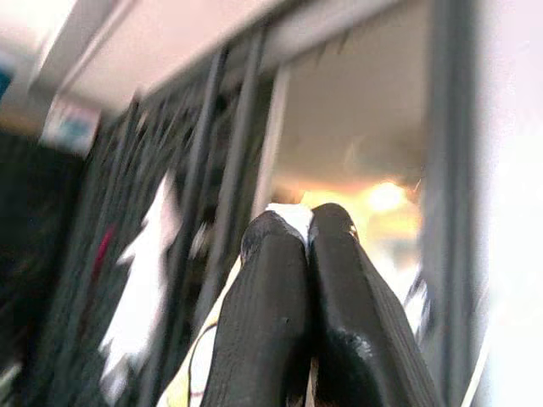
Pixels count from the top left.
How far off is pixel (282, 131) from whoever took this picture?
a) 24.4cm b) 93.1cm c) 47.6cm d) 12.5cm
b
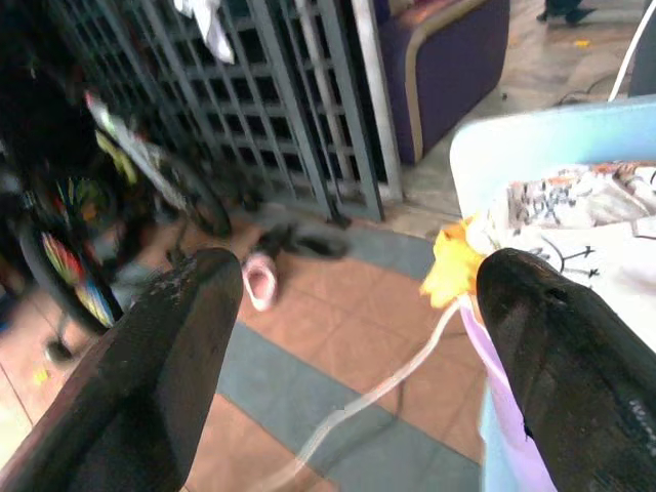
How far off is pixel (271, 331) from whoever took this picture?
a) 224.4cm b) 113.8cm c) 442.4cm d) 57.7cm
b
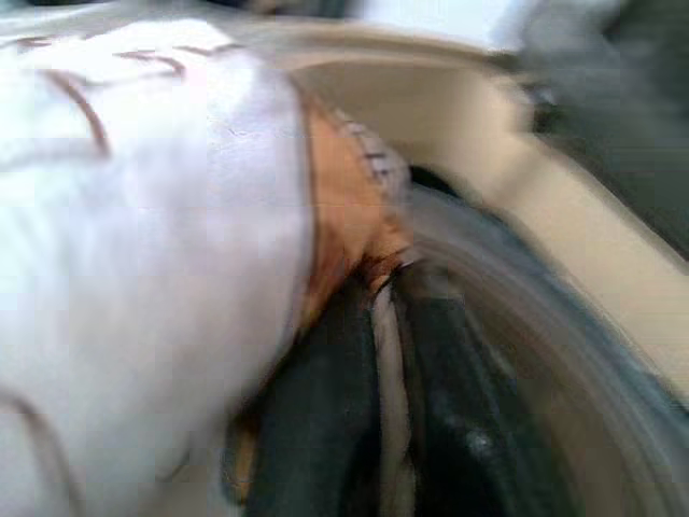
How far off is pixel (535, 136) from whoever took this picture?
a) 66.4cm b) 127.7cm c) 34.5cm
c
